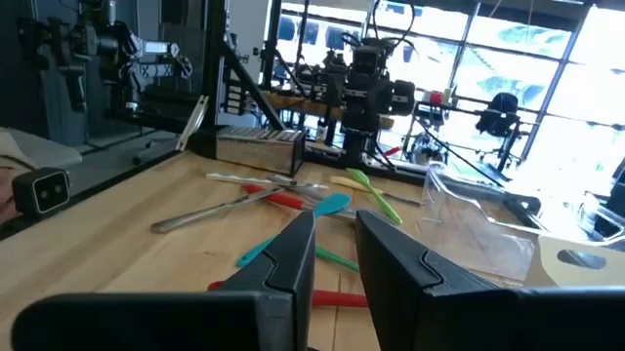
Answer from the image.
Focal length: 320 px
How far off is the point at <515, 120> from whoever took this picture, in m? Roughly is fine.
approximately 4.3m
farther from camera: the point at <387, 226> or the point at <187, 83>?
the point at <187, 83>
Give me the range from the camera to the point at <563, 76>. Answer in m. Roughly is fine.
approximately 4.1m
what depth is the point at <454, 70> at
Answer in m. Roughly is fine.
approximately 4.4m
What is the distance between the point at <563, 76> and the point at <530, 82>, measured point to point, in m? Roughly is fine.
approximately 0.4m
